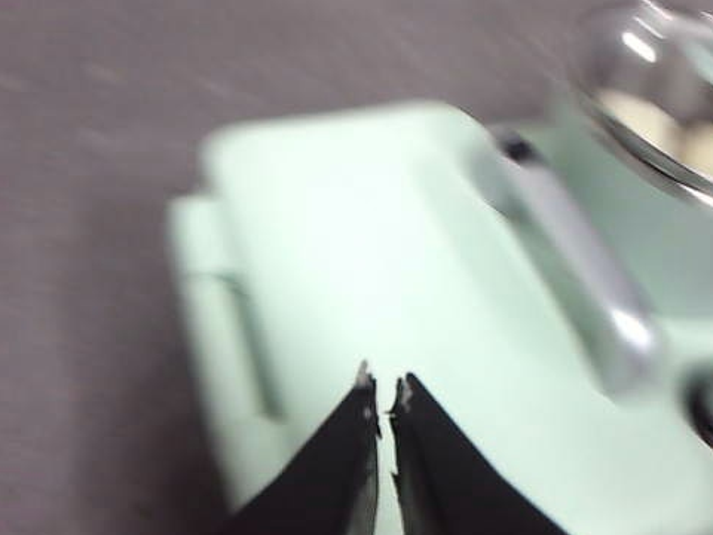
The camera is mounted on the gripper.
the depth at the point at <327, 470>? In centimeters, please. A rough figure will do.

In camera coordinates, the point at <327, 470> has a depth of 9 centimeters.

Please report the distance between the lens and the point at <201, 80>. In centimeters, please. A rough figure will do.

Measured from the camera, the point at <201, 80> is 53 centimeters away.

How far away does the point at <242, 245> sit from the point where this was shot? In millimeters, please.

The distance between the lens and the point at <242, 245> is 324 millimeters.

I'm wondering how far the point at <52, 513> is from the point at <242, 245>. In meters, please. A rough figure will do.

From the point at <242, 245> to the point at <52, 513> it is 0.15 meters.

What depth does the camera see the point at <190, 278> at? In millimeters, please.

In camera coordinates, the point at <190, 278> has a depth of 326 millimeters.

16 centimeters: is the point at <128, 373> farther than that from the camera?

Yep.

